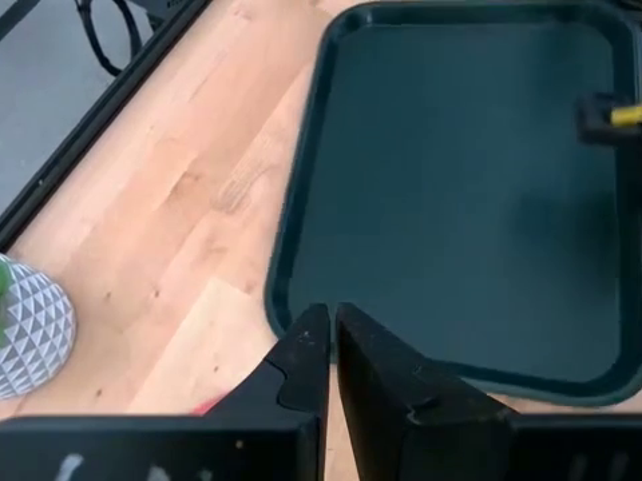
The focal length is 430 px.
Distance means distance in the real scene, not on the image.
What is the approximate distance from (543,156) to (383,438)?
49.2 centimetres

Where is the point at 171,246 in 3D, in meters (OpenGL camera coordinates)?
(-0.164, -0.007, -0.467)

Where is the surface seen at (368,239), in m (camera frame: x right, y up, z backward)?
(0.051, 0.001, -0.476)

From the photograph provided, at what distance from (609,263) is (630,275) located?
2.1 cm

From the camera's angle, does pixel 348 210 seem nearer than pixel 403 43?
Yes

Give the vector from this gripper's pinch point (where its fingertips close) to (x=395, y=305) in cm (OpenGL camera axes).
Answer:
(7.2, -4.7, -34.1)

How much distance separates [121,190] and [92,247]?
0.072 meters

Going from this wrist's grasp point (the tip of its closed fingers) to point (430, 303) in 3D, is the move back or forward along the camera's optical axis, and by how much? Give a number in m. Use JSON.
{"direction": "forward", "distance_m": 0.338}

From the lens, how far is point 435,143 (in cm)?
50.7

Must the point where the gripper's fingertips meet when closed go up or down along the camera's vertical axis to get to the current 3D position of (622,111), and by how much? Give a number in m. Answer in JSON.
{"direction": "up", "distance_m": 0.122}

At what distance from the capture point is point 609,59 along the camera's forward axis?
1.702 ft

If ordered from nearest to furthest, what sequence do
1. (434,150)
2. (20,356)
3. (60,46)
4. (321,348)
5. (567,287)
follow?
(321,348)
(20,356)
(567,287)
(434,150)
(60,46)

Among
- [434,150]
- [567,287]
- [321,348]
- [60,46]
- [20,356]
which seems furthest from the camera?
[60,46]

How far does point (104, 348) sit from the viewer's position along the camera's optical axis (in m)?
0.431

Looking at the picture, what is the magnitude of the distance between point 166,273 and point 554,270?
1.318ft

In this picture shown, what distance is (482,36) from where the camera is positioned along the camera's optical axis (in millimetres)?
550

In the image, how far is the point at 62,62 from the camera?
4.833ft

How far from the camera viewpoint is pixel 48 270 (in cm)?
44.8

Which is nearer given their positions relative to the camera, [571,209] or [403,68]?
[571,209]

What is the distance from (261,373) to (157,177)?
0.470 m

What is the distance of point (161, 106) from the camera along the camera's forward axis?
51.4 centimetres

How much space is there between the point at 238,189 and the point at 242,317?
0.479ft

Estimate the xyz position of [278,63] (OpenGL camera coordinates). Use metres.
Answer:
(-0.054, 0.224, -0.546)

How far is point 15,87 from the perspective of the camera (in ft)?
4.699

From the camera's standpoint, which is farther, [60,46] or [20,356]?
[60,46]

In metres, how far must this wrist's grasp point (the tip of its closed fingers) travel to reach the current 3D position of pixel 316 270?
0.359

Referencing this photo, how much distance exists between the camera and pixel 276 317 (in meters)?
0.441
